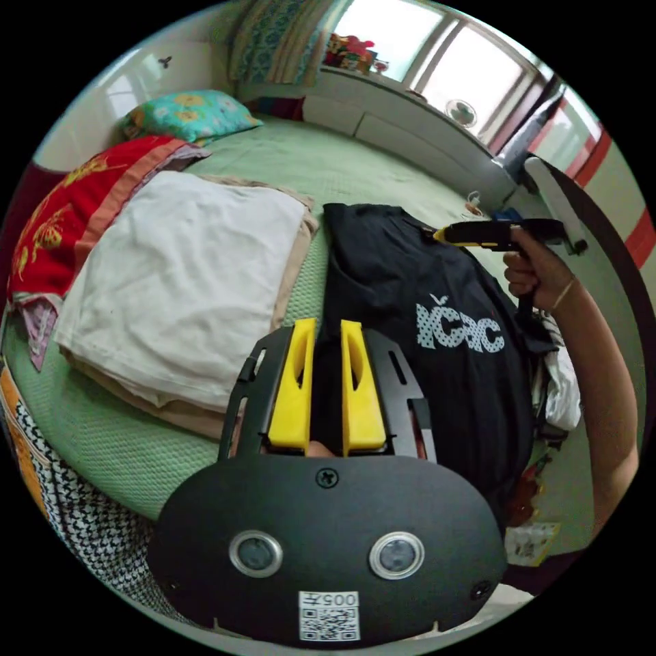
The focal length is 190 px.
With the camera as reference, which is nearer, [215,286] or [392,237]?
[215,286]

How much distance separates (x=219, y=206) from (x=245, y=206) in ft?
0.169

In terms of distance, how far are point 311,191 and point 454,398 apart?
2.164 ft

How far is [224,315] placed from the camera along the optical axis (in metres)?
0.219

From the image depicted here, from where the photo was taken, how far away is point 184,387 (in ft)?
0.597

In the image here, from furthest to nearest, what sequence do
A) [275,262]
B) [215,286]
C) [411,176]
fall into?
[411,176], [275,262], [215,286]

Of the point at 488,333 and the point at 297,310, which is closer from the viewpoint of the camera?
the point at 297,310

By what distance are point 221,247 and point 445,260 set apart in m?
0.579

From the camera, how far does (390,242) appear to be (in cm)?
44.3

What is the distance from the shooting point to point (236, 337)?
0.215m

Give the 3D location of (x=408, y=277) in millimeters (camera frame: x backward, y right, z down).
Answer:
(-417, 177, -128)

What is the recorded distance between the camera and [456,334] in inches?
15.86

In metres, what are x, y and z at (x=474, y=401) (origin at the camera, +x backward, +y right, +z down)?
(-0.354, 0.327, 0.157)

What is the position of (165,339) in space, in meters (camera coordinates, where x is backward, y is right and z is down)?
(-0.185, -0.209, 0.009)

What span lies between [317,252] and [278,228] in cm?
8.9

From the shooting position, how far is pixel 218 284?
0.229m

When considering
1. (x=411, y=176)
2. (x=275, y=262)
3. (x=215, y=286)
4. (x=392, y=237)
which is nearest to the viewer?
(x=215, y=286)

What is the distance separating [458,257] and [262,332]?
658 mm

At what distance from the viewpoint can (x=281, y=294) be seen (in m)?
0.282

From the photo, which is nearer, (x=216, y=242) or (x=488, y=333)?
(x=216, y=242)

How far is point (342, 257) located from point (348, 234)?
8.0cm

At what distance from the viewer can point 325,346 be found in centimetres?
28.4

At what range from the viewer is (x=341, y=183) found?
56.5 cm
